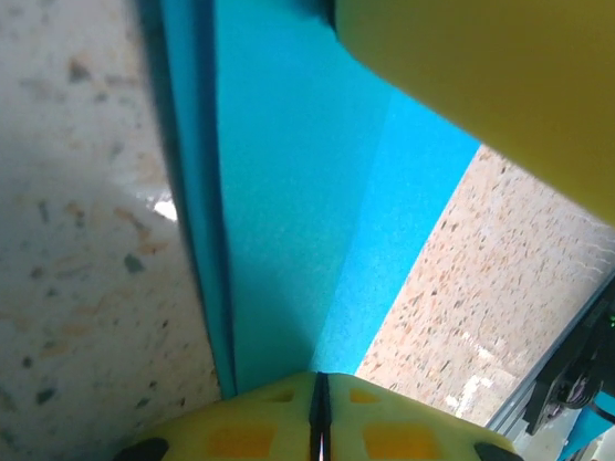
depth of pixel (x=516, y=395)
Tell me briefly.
The z-distance from the camera to pixel (x=516, y=395) is 0.271 metres.

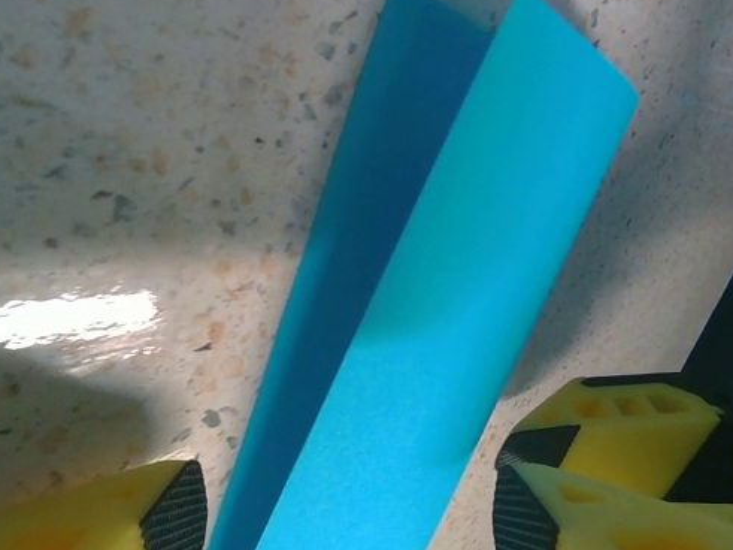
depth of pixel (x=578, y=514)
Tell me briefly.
The z-distance from the camera to pixel (x=578, y=514) is 0.071 metres.

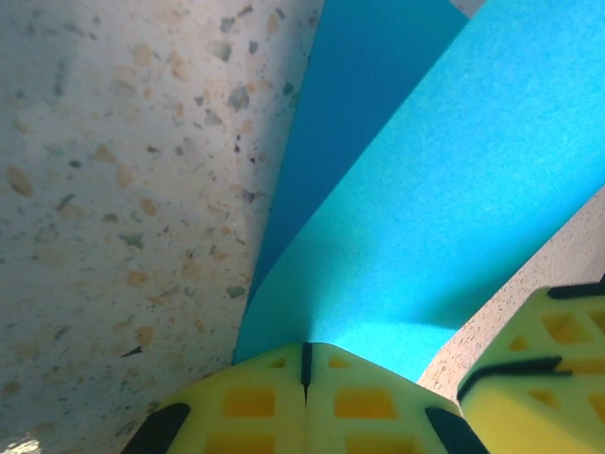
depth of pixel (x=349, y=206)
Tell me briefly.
The z-distance from the camera to pixel (x=349, y=206) is 0.071 metres.

